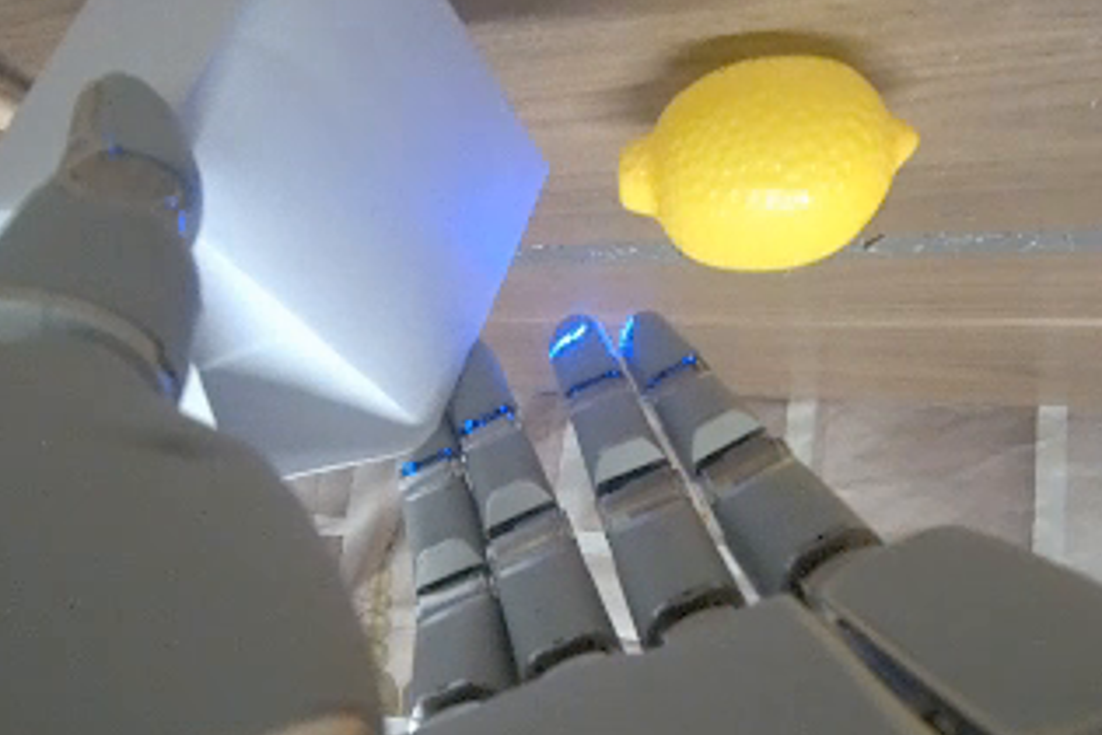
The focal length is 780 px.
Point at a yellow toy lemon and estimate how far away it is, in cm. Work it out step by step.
Position in the image: (764, 159)
Endpoints: (686, 87), (851, 243)
Size in the image = √((851 - 686)² + (243 - 87)²) = 227 px
True size ≈ 6.6 cm
Depth = focal length · true size / size in the image = 780 · 6.6 / 227 = 22.7 cm
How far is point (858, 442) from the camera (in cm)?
58.5
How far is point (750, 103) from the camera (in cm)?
22.3
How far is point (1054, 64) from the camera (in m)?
0.23
